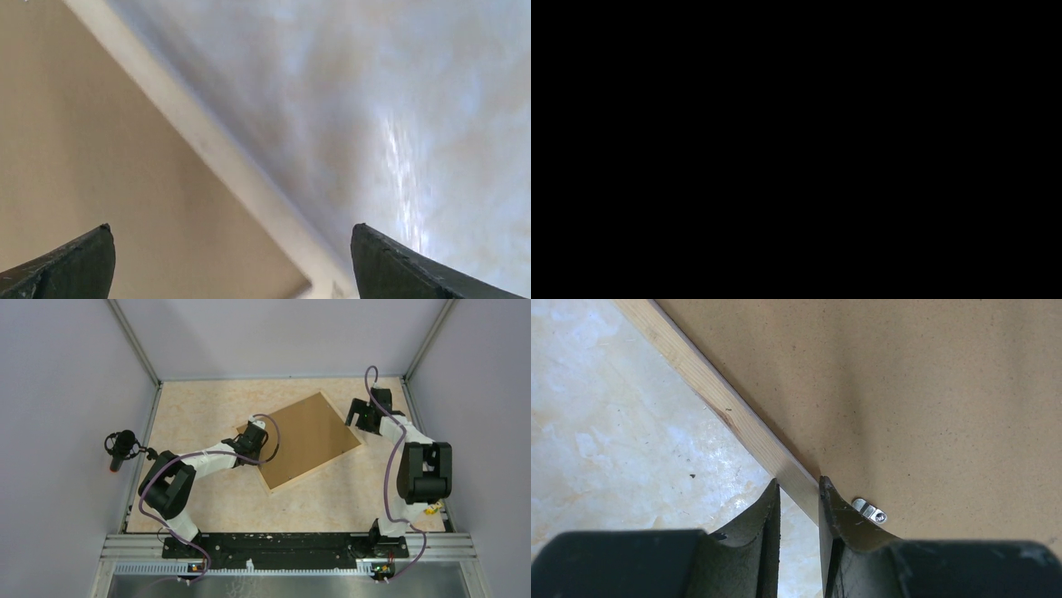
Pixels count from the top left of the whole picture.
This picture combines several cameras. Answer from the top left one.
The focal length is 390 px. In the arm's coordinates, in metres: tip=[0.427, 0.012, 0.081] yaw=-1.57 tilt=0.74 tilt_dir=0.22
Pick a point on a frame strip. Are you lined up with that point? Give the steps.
Frame strip: at (221, 153)
Where the gripper would land, going straight down: (256, 200)
Error right in the picture ≈ -0.019 m
Error up in the picture ≈ 0.025 m
Picture right, in the arm's axes = (cos(yaw), sin(yaw)) = (cos(-1.57), sin(-1.57)) = (0.001, -1.000)
Picture up, in the arm's axes = (-sin(yaw), cos(yaw)) = (1.000, 0.001)
Move = error right × picture right + error up × picture up = -0.019 × (0.001, -1.000) + 0.025 × (1.000, 0.001) = (0.025, 0.019) m
Goal = tip + move = (0.427, 0.012) + (0.025, 0.019) = (0.452, 0.031) m
Length of the move = √(0.025² + 0.019²) = 0.031 m
Lined up (within 0.02 m)? 0.031 ≥ 0.02, so no
